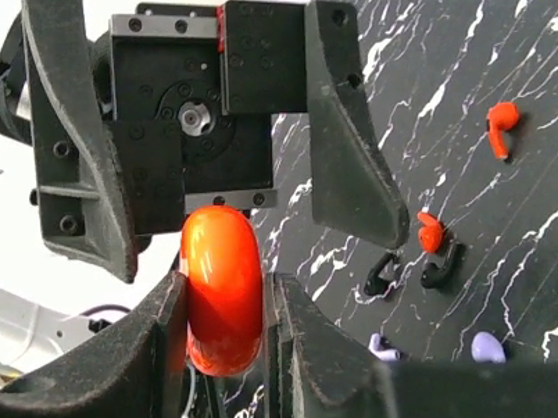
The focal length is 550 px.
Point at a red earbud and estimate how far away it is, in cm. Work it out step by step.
Location: (504, 113)
Edges: (493, 151), (508, 102)
Apparent size = √((508 − 493)² + (151 − 102)²) = 51 px
True size ≈ 2.8 cm
Distance from the camera = focal length × true size ÷ apparent size = 550 × 2.8 ÷ 51 = 30.2 cm
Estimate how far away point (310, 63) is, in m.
0.245
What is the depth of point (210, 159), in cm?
25.2
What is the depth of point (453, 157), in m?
0.346
